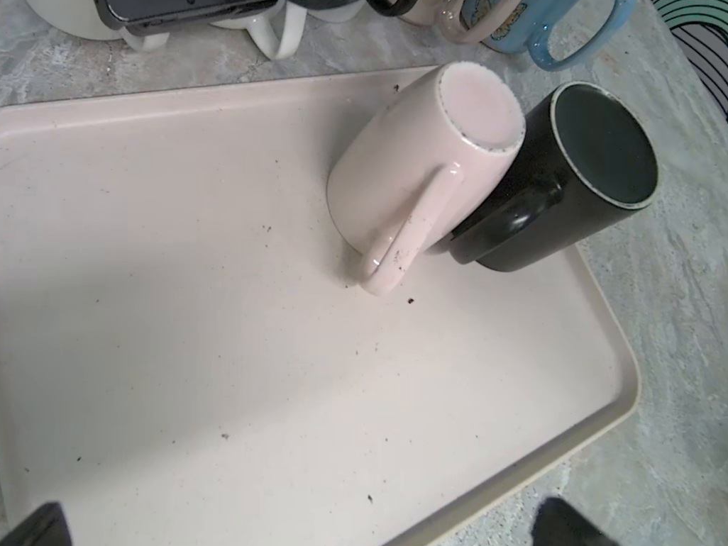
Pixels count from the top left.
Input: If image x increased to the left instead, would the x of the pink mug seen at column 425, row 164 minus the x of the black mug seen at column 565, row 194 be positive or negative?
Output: positive
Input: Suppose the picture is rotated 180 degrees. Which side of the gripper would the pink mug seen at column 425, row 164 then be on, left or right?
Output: left
